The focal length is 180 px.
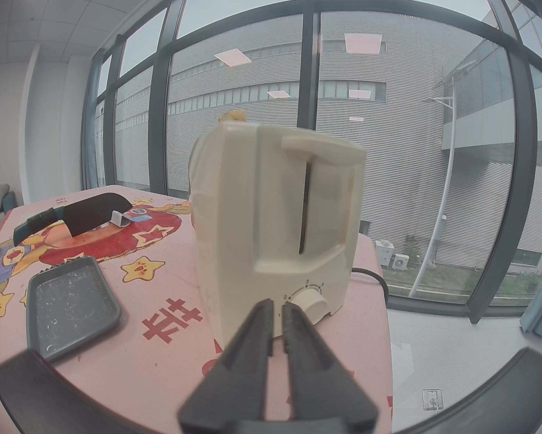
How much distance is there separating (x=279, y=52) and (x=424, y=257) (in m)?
1.674

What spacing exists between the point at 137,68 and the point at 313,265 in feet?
9.245

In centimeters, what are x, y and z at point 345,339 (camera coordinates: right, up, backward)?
(6.6, -11.2, -13.7)

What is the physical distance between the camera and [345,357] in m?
0.120

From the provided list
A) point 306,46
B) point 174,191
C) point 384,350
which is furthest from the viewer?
point 174,191

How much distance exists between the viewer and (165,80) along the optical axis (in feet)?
4.470

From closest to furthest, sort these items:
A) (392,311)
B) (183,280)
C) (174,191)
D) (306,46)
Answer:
(183,280)
(306,46)
(392,311)
(174,191)

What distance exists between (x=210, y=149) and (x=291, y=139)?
4.7 cm

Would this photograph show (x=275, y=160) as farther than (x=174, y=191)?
No

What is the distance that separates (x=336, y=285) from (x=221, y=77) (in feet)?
5.301

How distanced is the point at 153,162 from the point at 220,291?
1.927m

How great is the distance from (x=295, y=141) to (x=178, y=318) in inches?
7.19

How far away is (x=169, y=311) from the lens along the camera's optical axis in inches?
6.14

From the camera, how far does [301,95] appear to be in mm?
893

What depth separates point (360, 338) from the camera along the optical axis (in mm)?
136

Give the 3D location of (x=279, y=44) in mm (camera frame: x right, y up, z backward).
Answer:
(47, 1174, -921)

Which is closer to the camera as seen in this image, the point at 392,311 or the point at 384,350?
the point at 384,350

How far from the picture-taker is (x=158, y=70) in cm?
126.2

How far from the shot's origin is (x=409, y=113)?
748mm

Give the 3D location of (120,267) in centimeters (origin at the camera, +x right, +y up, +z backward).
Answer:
(-21.0, -7.2, -20.5)

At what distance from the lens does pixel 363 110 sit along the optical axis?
856 millimetres

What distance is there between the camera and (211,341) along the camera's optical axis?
0.433ft

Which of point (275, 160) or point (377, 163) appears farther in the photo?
point (377, 163)
